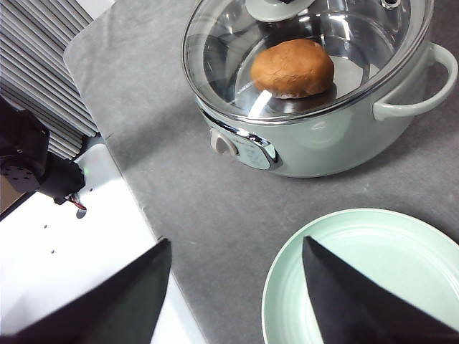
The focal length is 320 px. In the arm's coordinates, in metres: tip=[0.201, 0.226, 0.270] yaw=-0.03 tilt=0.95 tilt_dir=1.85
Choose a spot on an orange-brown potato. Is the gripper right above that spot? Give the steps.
Orange-brown potato: pixel (293, 68)
Where the gripper would land: (331, 316)
Gap right in the image ≈ 0.007 m (measured parallel to the ground, though from here the point appears left of the landing spot)
Gap up in the image ≈ 0.229 m
Image right, in the arm's axes = (cos(yaw), sin(yaw)) = (cos(-0.03), sin(-0.03)) = (1.000, -0.030)
Image up, in the arm's axes = (-sin(yaw), cos(yaw)) = (0.030, 1.000)
Move = gap right · image right + gap up · image up = 0.007 · (1.000, -0.030) + 0.229 · (0.030, 1.000) = (0.014, 0.229) m
New position = tip + move = (0.201, 0.226) + (0.014, 0.229) = (0.215, 0.455) m
Distance to move = √(0.014² + 0.229²) = 0.229 m
Lined up (within 0.02 m)? 0.229 ≥ 0.02, so no
